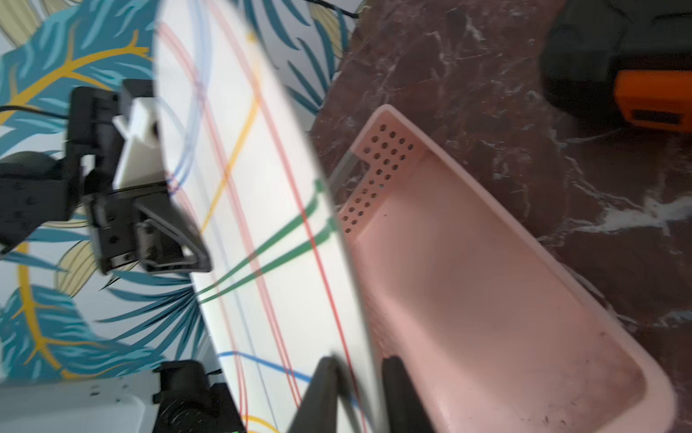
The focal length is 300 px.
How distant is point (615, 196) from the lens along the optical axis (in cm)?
21.1

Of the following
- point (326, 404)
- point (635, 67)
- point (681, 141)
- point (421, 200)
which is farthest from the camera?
point (421, 200)

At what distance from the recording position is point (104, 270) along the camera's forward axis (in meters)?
0.259

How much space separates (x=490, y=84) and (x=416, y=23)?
20.5cm

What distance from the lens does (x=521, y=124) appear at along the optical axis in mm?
280

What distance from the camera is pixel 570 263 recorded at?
0.223 meters

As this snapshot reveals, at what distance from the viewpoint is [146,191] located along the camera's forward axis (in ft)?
0.840

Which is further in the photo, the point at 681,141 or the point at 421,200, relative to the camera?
the point at 421,200

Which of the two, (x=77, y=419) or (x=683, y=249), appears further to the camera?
(x=77, y=419)

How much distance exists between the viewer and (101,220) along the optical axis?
0.790 ft

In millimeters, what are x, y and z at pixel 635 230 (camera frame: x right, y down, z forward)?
(201, 9, 199)

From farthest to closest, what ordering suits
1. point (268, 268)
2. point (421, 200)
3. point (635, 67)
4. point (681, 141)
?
point (421, 200) > point (681, 141) > point (635, 67) > point (268, 268)

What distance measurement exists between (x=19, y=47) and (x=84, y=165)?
1.105ft

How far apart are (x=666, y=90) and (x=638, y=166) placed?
2.58 inches

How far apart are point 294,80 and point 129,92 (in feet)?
1.612

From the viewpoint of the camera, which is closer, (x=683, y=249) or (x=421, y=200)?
(x=683, y=249)

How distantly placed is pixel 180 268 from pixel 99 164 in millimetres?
153

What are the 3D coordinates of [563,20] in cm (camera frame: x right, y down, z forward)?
(15.1, -12.7, 19.4)

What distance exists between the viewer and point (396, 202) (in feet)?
1.255

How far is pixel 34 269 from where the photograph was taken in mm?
568

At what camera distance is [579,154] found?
235mm

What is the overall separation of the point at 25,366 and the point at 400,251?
766mm

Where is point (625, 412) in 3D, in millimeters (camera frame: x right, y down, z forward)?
(119, 78, 126)
